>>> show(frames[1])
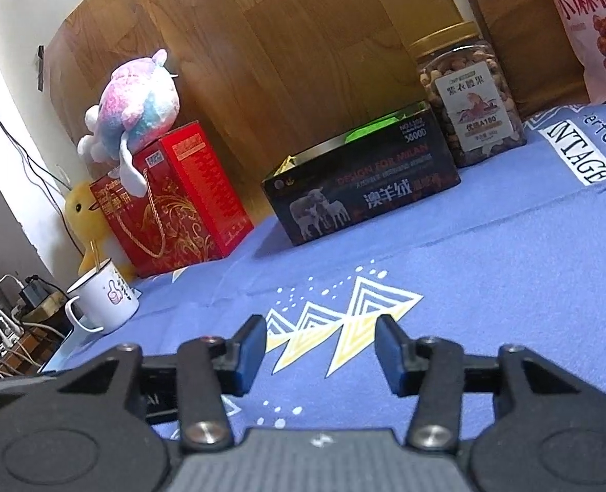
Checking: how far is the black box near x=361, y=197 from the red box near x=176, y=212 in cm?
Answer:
Around 28.1 centimetres, point to point.
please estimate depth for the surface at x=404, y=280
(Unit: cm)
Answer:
I'd estimate 25.8 centimetres.
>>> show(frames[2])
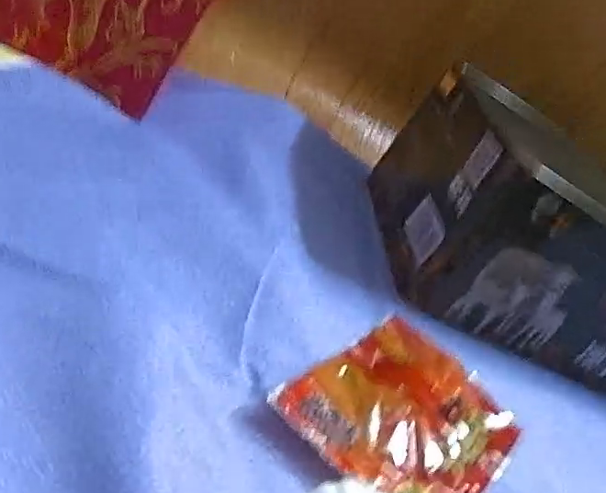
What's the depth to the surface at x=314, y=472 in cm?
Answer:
About 19.1 centimetres from the camera.
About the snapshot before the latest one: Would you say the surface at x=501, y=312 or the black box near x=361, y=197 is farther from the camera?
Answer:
The farther one is the black box near x=361, y=197.
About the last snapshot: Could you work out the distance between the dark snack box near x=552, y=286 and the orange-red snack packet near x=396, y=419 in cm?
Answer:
Close to 12.3 centimetres.
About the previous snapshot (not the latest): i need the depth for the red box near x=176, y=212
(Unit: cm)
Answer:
53.0 centimetres from the camera.
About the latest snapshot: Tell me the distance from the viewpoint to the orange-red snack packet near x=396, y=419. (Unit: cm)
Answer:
Depth: 21.7 centimetres.
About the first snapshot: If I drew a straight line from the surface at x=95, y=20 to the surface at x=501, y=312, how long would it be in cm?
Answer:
Best guess: 75.6 centimetres.
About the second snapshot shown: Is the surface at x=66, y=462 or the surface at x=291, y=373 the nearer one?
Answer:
It looks like the surface at x=66, y=462 is nearer.
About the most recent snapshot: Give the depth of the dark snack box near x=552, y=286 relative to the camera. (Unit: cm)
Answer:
29.9 centimetres, roughly.
